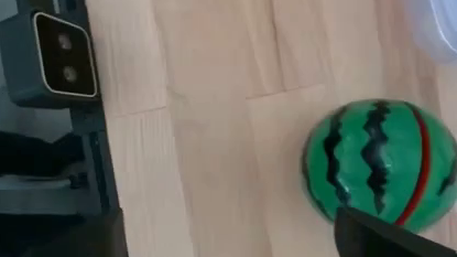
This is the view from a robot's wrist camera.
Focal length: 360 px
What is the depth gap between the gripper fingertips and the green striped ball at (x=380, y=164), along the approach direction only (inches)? 1.0 inches.
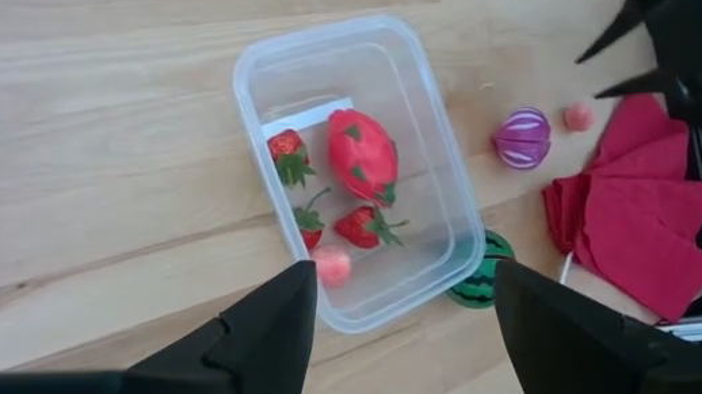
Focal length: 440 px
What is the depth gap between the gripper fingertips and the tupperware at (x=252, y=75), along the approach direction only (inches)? 6.0 inches.
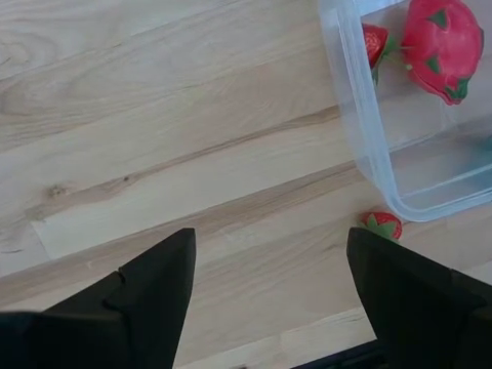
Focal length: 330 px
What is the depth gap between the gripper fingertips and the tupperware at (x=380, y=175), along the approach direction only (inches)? 6.8 inches.
